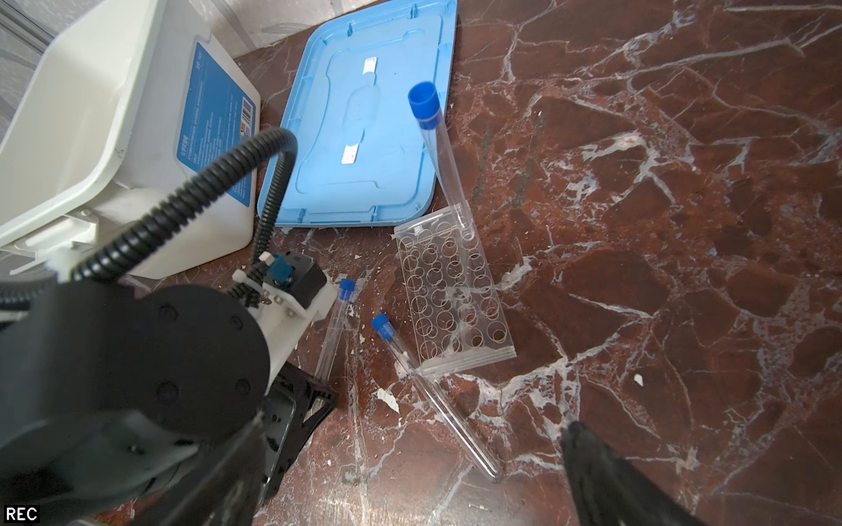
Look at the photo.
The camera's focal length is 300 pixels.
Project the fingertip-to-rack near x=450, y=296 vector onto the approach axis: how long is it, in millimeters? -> Around 180mm.
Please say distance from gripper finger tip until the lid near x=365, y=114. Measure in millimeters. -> Around 390mm.
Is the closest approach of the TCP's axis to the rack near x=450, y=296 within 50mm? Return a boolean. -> False
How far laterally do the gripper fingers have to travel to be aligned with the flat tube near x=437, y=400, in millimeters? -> Right by 27mm.
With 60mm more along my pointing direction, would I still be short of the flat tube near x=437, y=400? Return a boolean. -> True
